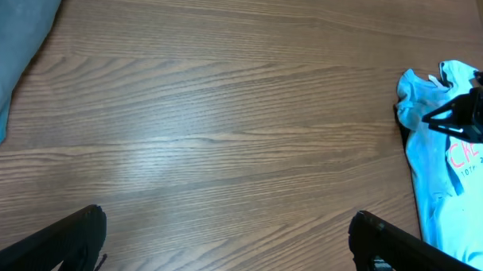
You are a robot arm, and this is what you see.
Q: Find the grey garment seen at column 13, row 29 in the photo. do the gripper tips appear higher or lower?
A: Lower.
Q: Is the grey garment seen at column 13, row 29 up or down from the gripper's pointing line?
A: Up.
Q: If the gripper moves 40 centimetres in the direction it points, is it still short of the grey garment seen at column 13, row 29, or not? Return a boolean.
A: False
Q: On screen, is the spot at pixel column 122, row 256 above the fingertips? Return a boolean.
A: False.
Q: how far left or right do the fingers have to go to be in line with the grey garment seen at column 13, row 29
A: Left by 23 centimetres.
